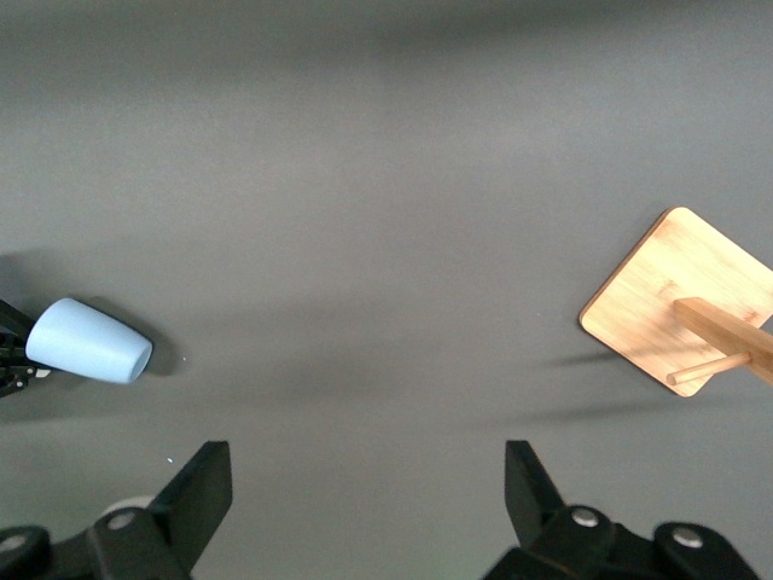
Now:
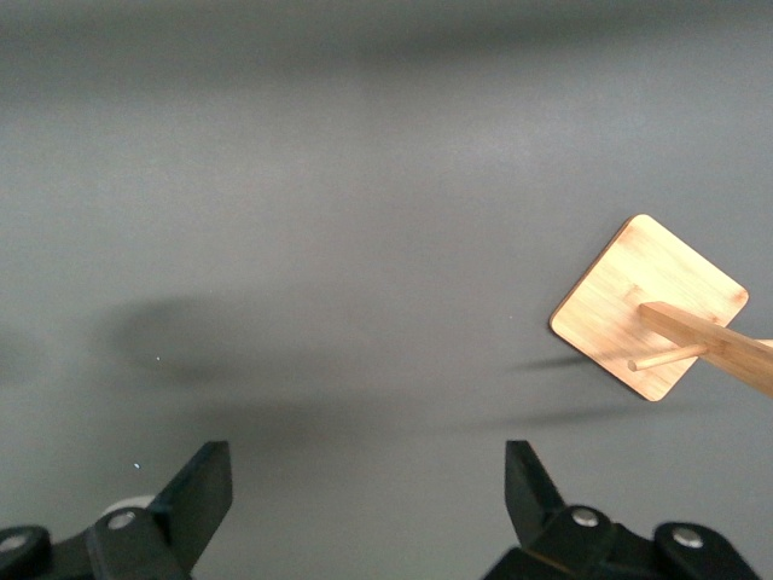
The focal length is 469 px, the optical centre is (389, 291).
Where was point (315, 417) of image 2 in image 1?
[341, 414]
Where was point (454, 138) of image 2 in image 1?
[480, 129]
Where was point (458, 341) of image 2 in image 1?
[484, 338]
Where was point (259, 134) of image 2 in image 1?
[274, 130]
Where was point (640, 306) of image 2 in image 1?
[675, 302]
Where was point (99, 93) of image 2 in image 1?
[107, 91]
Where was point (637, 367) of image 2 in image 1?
[676, 380]
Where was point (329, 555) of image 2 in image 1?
[358, 543]
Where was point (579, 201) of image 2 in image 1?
[612, 193]
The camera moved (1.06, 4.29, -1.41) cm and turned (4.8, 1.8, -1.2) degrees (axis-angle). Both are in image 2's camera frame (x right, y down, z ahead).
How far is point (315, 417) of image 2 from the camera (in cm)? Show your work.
Match in image 1: (341, 414)
Lens distortion: small
With the camera's turn undone = (341, 414) rotated by (-4.8, -1.8, 1.2) degrees = (322, 456)
Parallax in y = 456 - 417 = 39 px
Pixels from centre = 456 - 291 = 165 px
Depth = (focal length * move down - pixels from centre * move ahead) / parallax = (469 * 4.29 - 165 * (-1.41)) / 39 = (2012.01 - (-232.65)) / 39 = 2244.66 / 39 = 57.6 cm
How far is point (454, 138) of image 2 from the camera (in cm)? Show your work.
Match in image 1: (480, 129)
Lens distortion: small
With the camera's turn undone = (480, 129) rotated by (-4.8, -1.8, 1.2) degrees = (466, 174)
Parallax in y = 174 - 138 = 36 px
Pixels from centre = 174 - 291 = -117 px
Depth = (focal length * move down - pixels from centre * move ahead) / parallax = (469 * 4.29 - (-117) * (-1.41)) / 36 = (2012.01 - 164.97) / 36 = 1847.04 / 36 = 51.3 cm
